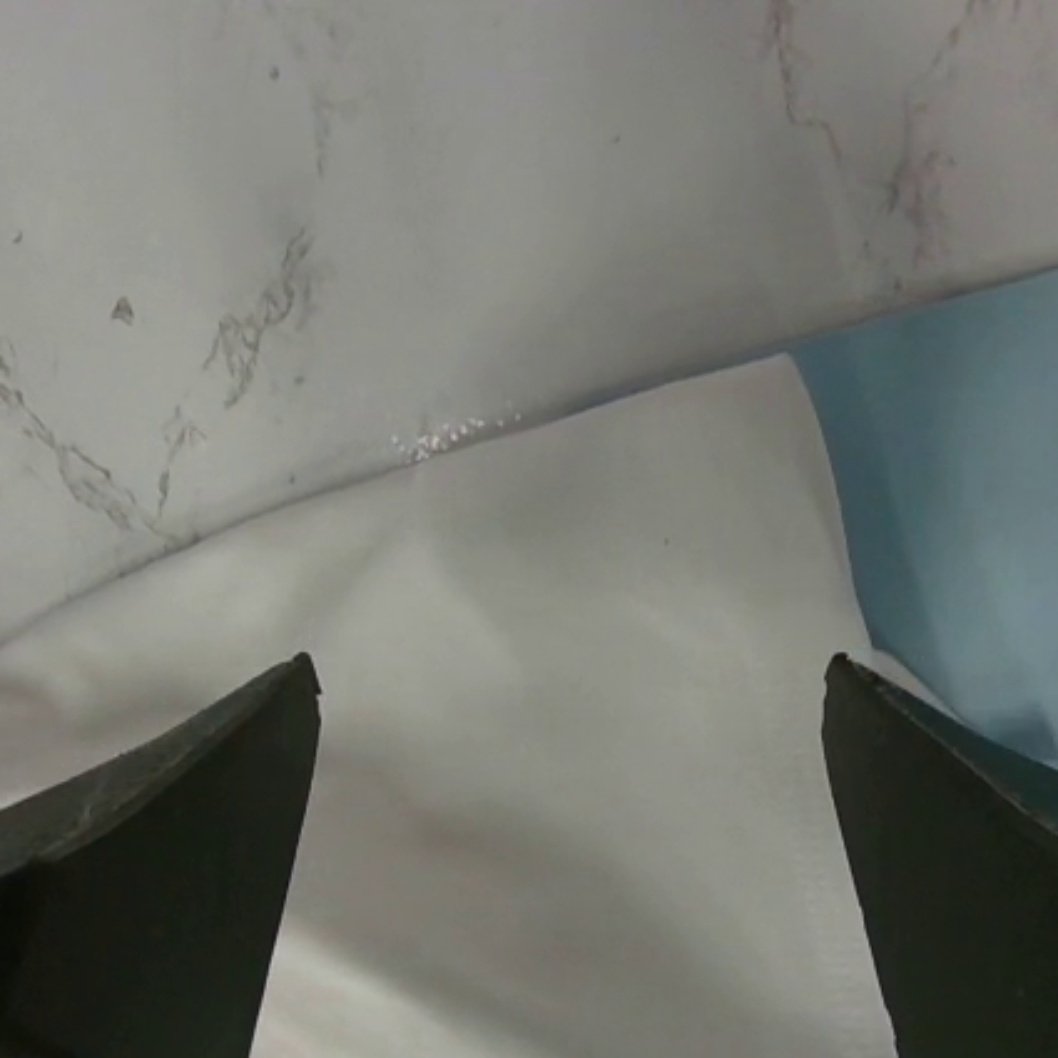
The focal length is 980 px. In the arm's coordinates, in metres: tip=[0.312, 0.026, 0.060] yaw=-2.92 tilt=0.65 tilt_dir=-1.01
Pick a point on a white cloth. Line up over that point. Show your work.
White cloth: pixel (653, 969)
Going straight down, the gripper lands at: (620, 607)
Offset right in the picture ≈ 0.011 m
Offset up in the picture ≈ -0.063 m
Picture right, in the arm's axes = (cos(yaw), sin(yaw)) = (cos(-2.92), sin(-2.92)) = (-0.976, -0.220)
Picture up, in the arm's axes = (-sin(yaw), cos(yaw)) = (0.220, -0.976)
Move = offset right × picture right + offset up × picture up = 0.011 × (-0.976, -0.220) + (-0.063) × (0.220, -0.976) = (-0.025, 0.059) m
Target = tip + move = (0.312, 0.026) + (-0.025, 0.059) = (0.287, 0.085) m
Distance to move = √((-0.025)² + 0.059²) = 0.064 m
Lined up already (within 0.02 m)? 0.064 ≥ 0.02, so no
